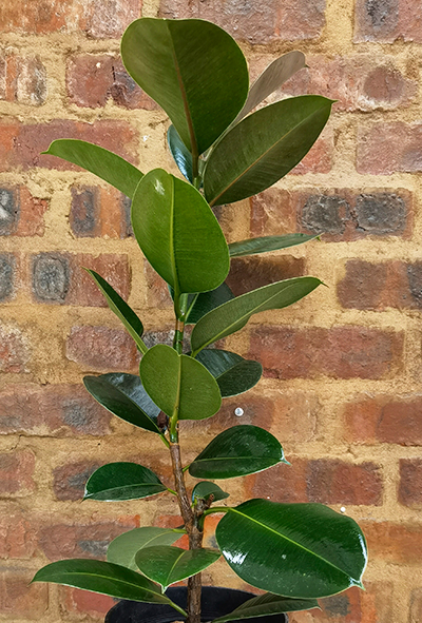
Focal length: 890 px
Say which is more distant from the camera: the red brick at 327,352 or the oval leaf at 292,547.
The red brick
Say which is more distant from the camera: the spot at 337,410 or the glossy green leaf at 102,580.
The spot at 337,410
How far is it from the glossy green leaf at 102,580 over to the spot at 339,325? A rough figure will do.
2 feet
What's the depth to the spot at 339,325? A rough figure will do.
4 feet
